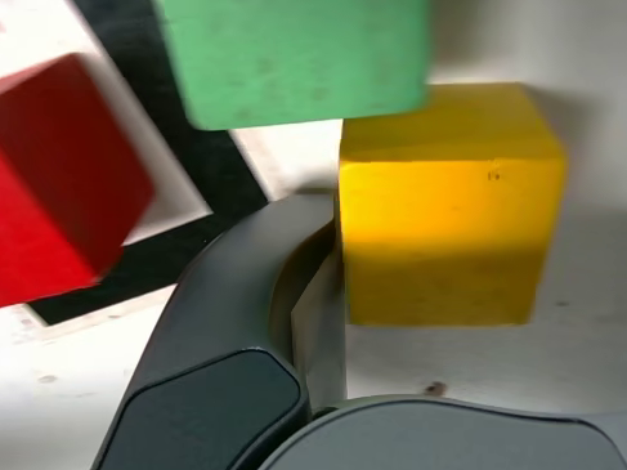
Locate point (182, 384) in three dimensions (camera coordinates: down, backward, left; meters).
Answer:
(0.022, -0.072, 0.019)

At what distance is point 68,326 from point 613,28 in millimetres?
182

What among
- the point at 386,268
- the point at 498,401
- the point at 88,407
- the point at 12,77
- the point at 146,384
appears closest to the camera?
the point at 146,384

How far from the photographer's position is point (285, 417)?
6.6cm

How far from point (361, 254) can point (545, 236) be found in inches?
1.31

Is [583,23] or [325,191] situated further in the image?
[325,191]

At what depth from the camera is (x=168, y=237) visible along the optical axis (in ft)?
0.492

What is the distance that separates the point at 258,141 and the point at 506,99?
0.197ft

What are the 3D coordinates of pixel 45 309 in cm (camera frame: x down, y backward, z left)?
(2.6, -17.3, 9.2)

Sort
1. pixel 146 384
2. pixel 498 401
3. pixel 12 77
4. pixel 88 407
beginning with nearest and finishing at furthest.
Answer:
pixel 146 384 < pixel 12 77 < pixel 498 401 < pixel 88 407

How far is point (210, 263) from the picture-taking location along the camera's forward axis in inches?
3.79

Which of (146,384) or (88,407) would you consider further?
(88,407)

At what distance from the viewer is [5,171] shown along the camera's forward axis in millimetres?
100

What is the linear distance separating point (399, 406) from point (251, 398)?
0.020 metres

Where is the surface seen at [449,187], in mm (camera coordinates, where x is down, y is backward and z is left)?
(-8, -86, -23)

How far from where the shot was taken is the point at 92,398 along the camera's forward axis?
0.200 m

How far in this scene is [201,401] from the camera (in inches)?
2.72

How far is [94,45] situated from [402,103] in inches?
3.02

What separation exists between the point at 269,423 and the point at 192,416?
0.036 feet

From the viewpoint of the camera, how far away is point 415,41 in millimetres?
81

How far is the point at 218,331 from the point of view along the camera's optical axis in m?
0.080

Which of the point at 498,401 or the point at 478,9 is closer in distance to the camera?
the point at 478,9

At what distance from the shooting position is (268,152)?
13.2 cm
